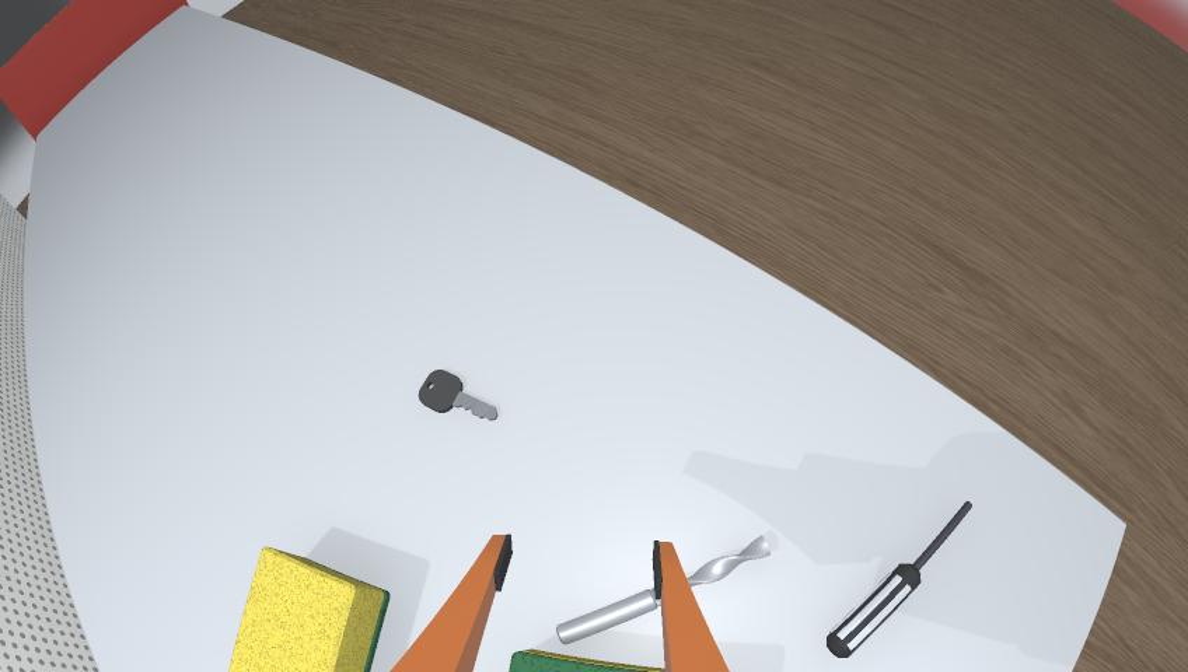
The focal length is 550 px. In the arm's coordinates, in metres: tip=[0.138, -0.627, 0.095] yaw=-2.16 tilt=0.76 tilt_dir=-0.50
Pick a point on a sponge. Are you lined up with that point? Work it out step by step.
Sponge: at (307, 619)
Going straight down, the gripper lands at: (606, 569)
Offset right in the picture ≈ -0.129 m
Offset up in the picture ≈ -0.041 m
Picture right, in the arm's axes = (cos(yaw), sin(yaw)) = (cos(-2.16), sin(-2.16)) = (-0.556, -0.831)
Picture up, in the arm's axes = (-sin(yaw), cos(yaw)) = (0.831, -0.556)
Move = offset right × picture right + offset up × picture up = -0.129 × (-0.556, -0.831) + (-0.041) × (0.831, -0.556) = (0.038, 0.130) m
Target = tip + move = (0.138, -0.627) + (0.038, 0.130) = (0.176, -0.497) m
Length of the move = √(0.038² + 0.130²) = 0.135 m
Lined up (within 0.02 m)? 0.135 ≥ 0.02, so no
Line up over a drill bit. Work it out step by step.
Drill bit: at (647, 601)
Going straight down, the gripper lands at: (606, 569)
Offset right in the picture ≈ 0.021 m
Offset up in the picture ≈ -0.015 m
Picture right, in the arm's axes = (cos(yaw), sin(yaw)) = (cos(-2.16), sin(-2.16)) = (-0.556, -0.831)
Picture up, in the arm's axes = (-sin(yaw), cos(yaw)) = (0.831, -0.556)
Move = offset right × picture right + offset up × picture up = 0.021 × (-0.556, -0.831) + (-0.015) × (0.831, -0.556) = (-0.024, -0.009) m
Target = tip + move = (0.138, -0.627) + (-0.024, -0.009) = (0.114, -0.636) m
Length of the move = √((-0.024)² + (-0.009)²) = 0.026 m
Lined up before the move (within 0.02 m)? 0.026 ≥ 0.02, so no
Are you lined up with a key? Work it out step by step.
Key: at (451, 396)
Going straight down, the gripper lands at: (606, 569)
Offset right in the picture ≈ -0.086 m
Offset up in the picture ≈ 0.087 m
Picture right, in the arm's axes = (cos(yaw), sin(yaw)) = (cos(-2.16), sin(-2.16)) = (-0.556, -0.831)
Picture up, in the arm's axes = (-sin(yaw), cos(yaw)) = (0.831, -0.556)
Move = offset right × picture right + offset up × picture up = -0.086 × (-0.556, -0.831) + 0.087 × (0.831, -0.556) = (0.120, 0.023) m
Target = tip + move = (0.138, -0.627) + (0.120, 0.023) = (0.258, -0.604) m
Length of the move = √(0.120² + 0.023²) = 0.122 m
Lined up (within 0.02 m)? 0.122 ≥ 0.02, so no
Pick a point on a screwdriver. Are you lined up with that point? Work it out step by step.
Screwdriver: at (886, 598)
Going straight down, the gripper lands at: (606, 569)
Offset right in the picture ≈ 0.127 m
Offset up in the picture ≈ -0.021 m
Picture right, in the arm's axes = (cos(yaw), sin(yaw)) = (cos(-2.16), sin(-2.16)) = (-0.556, -0.831)
Picture up, in the arm's axes = (-sin(yaw), cos(yaw)) = (0.831, -0.556)
Move = offset right × picture right + offset up × picture up = 0.127 × (-0.556, -0.831) + (-0.021) × (0.831, -0.556) = (-0.088, -0.094) m
Target = tip + move = (0.138, -0.627) + (-0.088, -0.094) = (0.050, -0.721) m
Length of the move = √((-0.088)² + (-0.094)²) = 0.129 m
Lined up (within 0.02 m)? 0.129 ≥ 0.02, so no
